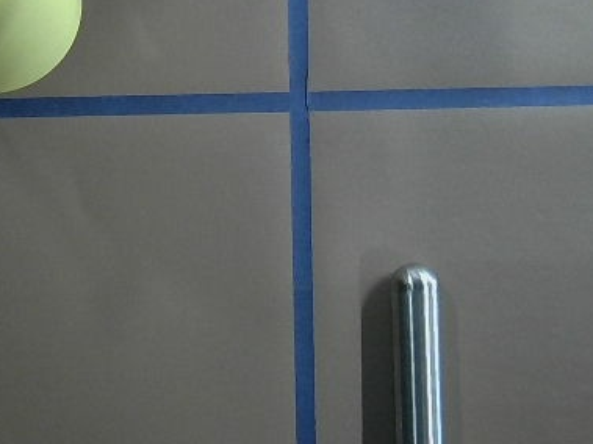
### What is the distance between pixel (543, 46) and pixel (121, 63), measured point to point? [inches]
Approximately 8.2 inches.

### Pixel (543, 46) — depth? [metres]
Close to 0.369 metres.

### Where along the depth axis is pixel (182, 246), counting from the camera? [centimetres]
35.7 centimetres, roughly.

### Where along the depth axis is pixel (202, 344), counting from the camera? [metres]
That's 0.360 metres.

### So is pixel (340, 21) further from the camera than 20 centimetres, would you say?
Yes.

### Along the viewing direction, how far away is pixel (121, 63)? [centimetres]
Somewhere near 35.1 centimetres.

